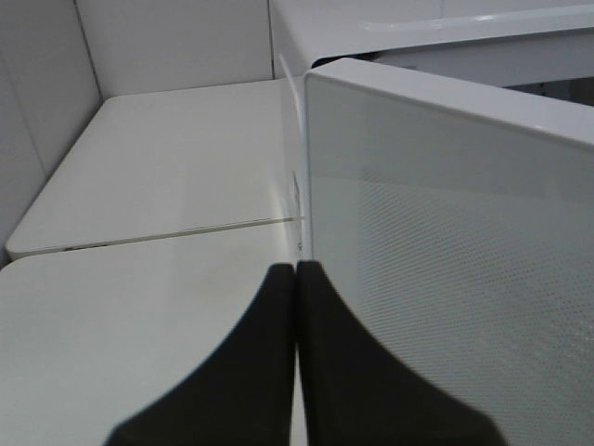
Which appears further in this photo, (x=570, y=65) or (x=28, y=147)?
(x=28, y=147)

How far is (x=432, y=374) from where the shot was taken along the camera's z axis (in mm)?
263

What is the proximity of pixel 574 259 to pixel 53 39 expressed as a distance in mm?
816

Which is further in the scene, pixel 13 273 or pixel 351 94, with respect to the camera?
pixel 13 273

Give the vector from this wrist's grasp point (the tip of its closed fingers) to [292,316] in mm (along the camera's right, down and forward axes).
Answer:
(0, -7, -23)

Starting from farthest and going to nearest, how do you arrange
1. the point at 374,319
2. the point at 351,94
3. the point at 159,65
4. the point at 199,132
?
the point at 159,65
the point at 199,132
the point at 374,319
the point at 351,94

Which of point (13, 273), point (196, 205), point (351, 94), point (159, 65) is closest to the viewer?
point (351, 94)

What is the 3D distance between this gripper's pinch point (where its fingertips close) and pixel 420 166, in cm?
12.2

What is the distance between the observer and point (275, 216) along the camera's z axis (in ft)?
1.93

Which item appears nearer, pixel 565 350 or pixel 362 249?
pixel 565 350

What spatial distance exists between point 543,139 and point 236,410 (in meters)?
0.15

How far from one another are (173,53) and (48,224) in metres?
0.48

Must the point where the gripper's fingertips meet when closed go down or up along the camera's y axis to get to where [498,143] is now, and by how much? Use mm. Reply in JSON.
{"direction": "up", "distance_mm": 55}

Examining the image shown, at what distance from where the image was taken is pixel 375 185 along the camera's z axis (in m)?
0.24

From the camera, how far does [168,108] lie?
971mm

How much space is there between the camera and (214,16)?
0.92 m

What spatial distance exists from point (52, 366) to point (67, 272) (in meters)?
0.14

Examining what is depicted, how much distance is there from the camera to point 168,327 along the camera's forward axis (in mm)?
441

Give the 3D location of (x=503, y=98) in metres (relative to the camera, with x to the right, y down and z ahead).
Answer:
(0.088, -0.044, 0.194)

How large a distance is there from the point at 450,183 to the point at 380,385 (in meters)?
0.15

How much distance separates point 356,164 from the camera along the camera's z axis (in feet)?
0.82

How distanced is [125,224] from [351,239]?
1.355 feet

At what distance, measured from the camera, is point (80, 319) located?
460mm

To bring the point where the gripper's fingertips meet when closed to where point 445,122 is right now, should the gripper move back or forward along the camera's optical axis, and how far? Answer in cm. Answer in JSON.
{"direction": "forward", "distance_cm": 7.7}

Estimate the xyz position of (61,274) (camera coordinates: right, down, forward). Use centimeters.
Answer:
(-26.5, 8.1, 52.4)

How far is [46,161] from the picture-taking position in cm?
71.0

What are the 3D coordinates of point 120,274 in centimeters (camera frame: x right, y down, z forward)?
(-19.6, 8.1, 51.6)
